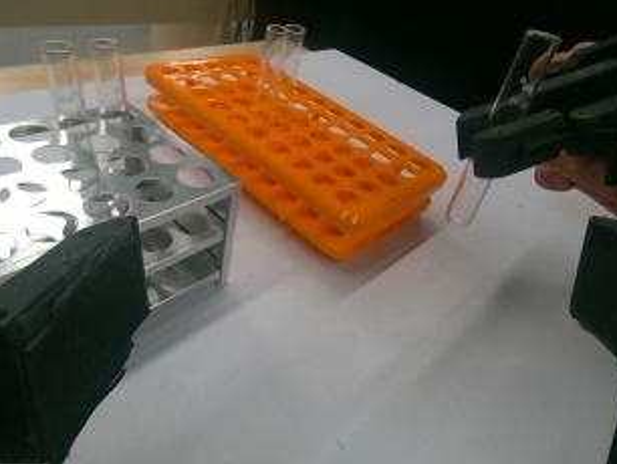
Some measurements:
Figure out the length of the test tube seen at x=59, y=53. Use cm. 4.0 centimeters
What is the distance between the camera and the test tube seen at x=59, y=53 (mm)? 202 millimeters
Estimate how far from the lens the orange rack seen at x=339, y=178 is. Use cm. 29.6 centimeters
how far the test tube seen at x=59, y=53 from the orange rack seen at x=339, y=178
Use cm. 17.3 centimeters
